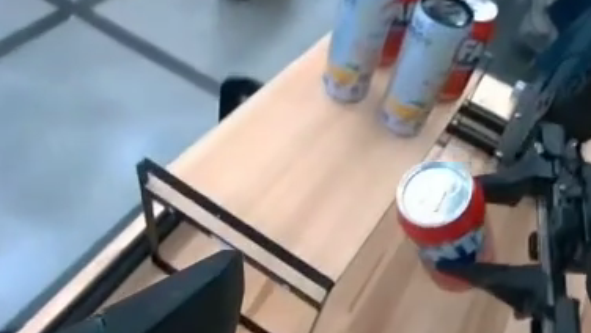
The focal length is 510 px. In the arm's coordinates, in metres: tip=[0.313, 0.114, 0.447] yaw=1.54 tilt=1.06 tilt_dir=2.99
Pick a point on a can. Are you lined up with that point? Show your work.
Can: at (436, 219)
Where the gripper would land if lowered vertically: below the image
Offset right in the image ≈ 0.069 m
Offset up in the image ≈ 0.151 m
Image right, in the arm's axes = (cos(yaw), sin(yaw)) = (cos(1.54), sin(1.54)) = (0.031, 1.000)
Image up, in the arm's axes = (-sin(yaw), cos(yaw)) = (-1.000, 0.031)
Move = offset right × image right + offset up × image up = 0.069 × (0.031, 1.000) + 0.151 × (-1.000, 0.031) = (-0.149, 0.074) m
Goal = tip + move = (0.313, 0.114) + (-0.149, 0.074) = (0.164, 0.188) m
Distance to move = √((-0.149)² + 0.074²) = 0.166 m
Lined up (within 0.02 m)? 0.166 ≥ 0.02, so no
